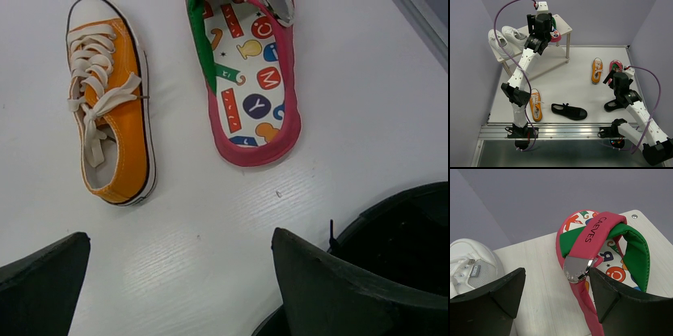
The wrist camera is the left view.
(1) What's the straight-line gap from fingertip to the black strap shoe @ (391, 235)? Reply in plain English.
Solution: Something like 0.202 m.
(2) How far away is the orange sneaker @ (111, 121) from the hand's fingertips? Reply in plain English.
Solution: roughly 0.197 m
